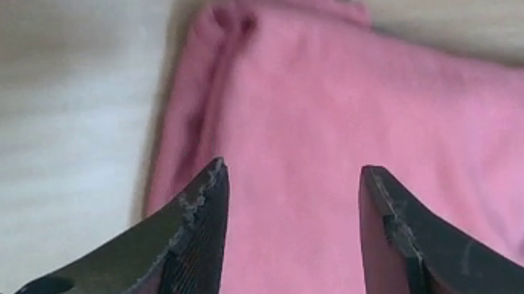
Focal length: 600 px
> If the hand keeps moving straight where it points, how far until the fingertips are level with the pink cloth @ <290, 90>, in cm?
4.5
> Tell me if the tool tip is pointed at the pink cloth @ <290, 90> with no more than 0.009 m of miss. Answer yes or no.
no
